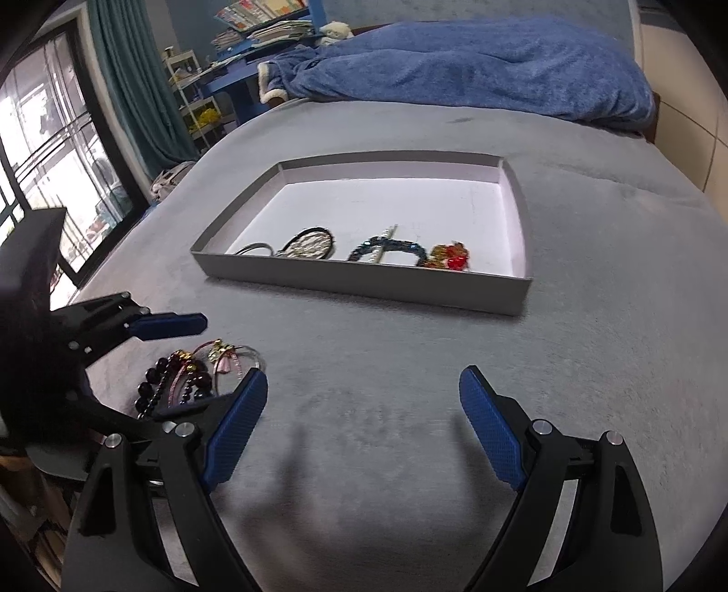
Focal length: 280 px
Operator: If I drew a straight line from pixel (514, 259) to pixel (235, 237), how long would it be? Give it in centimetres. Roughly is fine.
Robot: Approximately 29 centimeters.
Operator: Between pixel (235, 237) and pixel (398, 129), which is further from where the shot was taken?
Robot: Pixel (398, 129) is further away.
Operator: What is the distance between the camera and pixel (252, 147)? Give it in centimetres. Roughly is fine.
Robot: Around 57 centimeters.
